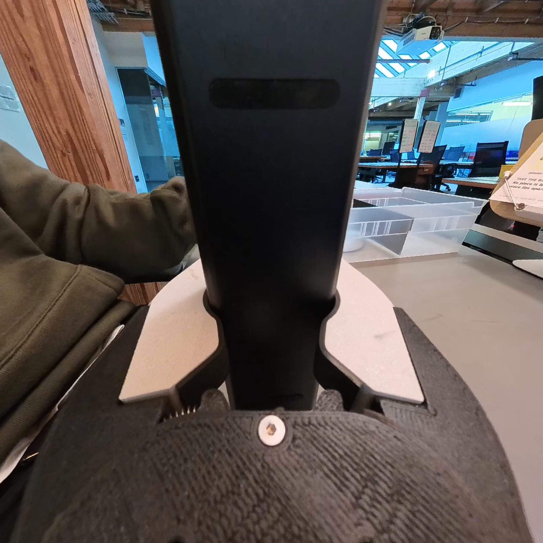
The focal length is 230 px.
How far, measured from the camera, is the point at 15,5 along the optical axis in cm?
54.5

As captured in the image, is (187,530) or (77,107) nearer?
(187,530)

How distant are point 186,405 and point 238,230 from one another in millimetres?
54

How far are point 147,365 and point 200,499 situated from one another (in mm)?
38

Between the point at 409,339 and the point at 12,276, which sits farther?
the point at 12,276

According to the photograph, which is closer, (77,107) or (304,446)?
(304,446)

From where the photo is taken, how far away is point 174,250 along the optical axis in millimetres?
352

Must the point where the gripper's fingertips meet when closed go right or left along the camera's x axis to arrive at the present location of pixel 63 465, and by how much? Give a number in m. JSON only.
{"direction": "left", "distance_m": 0.044}

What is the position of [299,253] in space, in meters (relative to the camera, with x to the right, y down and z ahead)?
(0.009, -0.006, 0.075)

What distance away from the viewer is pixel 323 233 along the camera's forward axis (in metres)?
0.072

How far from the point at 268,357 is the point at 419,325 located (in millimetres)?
241

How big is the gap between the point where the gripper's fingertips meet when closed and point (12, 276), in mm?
246

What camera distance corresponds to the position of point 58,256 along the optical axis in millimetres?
300

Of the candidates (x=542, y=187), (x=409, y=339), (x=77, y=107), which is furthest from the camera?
(x=77, y=107)

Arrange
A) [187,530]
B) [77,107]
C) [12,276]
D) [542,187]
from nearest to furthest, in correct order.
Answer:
[187,530]
[12,276]
[542,187]
[77,107]

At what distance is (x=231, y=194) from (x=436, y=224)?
466 millimetres

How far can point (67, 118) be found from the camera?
2.148ft

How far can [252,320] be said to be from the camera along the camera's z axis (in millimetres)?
87

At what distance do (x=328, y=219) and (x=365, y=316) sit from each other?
4.0 centimetres

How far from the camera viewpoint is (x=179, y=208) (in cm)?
31.8

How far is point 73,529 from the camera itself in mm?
38

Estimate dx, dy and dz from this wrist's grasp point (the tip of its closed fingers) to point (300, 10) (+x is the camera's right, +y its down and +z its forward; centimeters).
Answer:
(0.6, -4.5, -9.9)

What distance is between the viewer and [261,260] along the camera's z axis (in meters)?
0.075

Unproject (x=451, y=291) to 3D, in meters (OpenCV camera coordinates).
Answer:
(0.260, 0.028, 0.329)

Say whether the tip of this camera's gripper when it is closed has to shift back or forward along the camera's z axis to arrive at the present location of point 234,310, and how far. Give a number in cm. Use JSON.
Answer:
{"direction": "back", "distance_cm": 6.1}

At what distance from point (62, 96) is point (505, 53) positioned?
7676mm

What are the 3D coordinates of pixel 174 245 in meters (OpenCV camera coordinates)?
(-0.147, -0.039, 0.347)
